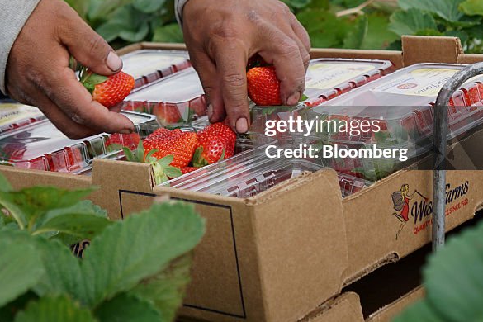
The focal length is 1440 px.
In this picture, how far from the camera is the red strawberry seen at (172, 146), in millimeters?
about 1147 millimeters
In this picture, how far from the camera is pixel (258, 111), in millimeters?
about 1182 millimeters
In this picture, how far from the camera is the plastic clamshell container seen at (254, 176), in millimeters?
about 1097 millimeters
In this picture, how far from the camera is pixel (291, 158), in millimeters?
about 1127 millimeters
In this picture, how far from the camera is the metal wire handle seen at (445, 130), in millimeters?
about 1081 millimeters
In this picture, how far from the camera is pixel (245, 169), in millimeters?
about 1107 millimeters
